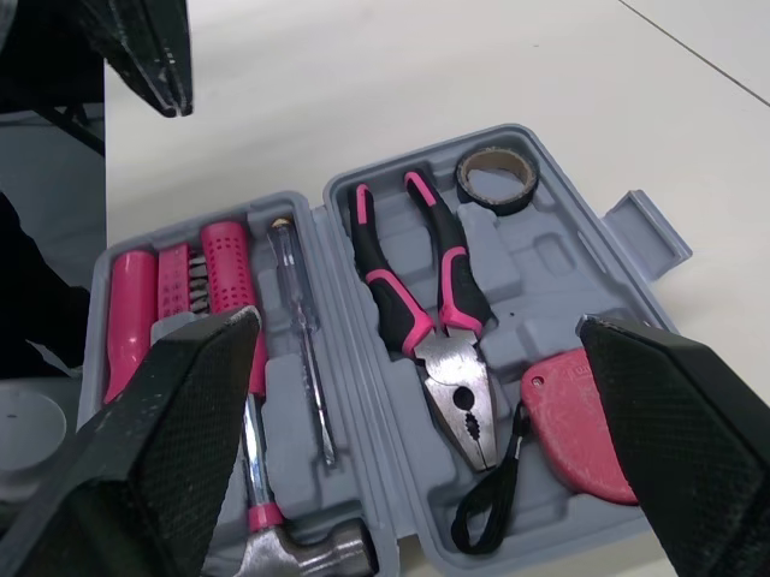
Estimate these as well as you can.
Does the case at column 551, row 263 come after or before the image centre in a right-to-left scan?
before
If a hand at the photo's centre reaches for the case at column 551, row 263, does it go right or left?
right
